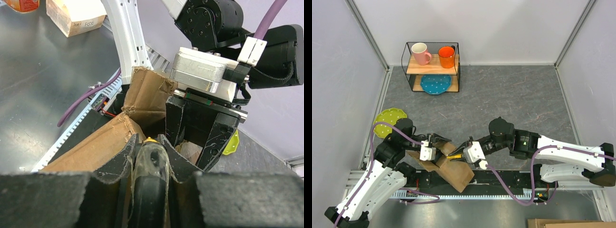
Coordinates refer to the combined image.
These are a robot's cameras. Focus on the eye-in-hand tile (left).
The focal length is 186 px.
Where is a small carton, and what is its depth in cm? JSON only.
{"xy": [76, 16], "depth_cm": 50.0}
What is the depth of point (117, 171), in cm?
8.1
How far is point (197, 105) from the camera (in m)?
0.198
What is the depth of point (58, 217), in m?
0.030
